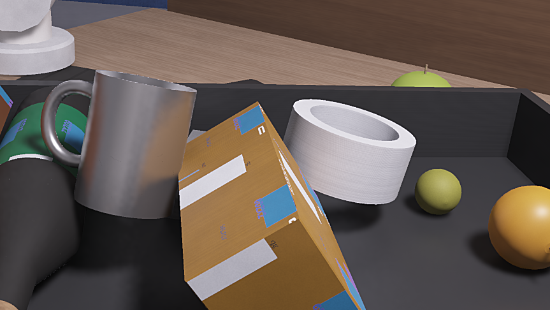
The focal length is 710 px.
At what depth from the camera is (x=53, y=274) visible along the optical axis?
0.502m

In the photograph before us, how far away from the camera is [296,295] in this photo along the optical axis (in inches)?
15.17

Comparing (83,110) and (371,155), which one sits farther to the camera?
(83,110)

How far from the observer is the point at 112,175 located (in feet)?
1.500

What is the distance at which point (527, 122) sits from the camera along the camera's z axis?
0.706 m

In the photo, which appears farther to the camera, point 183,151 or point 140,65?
point 140,65

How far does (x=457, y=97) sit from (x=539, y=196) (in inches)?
8.02

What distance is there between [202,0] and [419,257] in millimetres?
828

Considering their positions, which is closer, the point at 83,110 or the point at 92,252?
the point at 92,252

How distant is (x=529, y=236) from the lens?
0.518 m

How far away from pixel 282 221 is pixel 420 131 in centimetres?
38.4

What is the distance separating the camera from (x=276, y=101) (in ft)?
2.241

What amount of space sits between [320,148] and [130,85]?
0.162 meters

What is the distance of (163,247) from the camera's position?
0.544 metres

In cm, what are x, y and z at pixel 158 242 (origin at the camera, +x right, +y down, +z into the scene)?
(-9.0, 6.7, 55.0)

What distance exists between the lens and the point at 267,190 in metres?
0.403

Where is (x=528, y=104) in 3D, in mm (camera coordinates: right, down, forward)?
(251, -50, 704)
